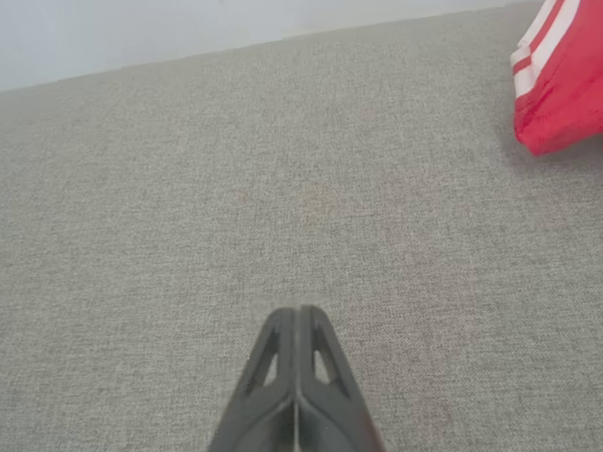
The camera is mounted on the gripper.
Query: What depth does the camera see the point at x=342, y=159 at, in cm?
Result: About 25.4 cm
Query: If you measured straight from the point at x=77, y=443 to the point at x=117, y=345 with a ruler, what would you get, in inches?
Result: About 1.6 in
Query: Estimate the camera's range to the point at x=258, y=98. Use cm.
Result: About 32.2 cm
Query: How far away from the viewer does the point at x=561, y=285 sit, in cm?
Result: About 17.8 cm
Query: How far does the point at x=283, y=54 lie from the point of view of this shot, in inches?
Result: About 14.9 in
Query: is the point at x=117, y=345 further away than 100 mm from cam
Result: Yes
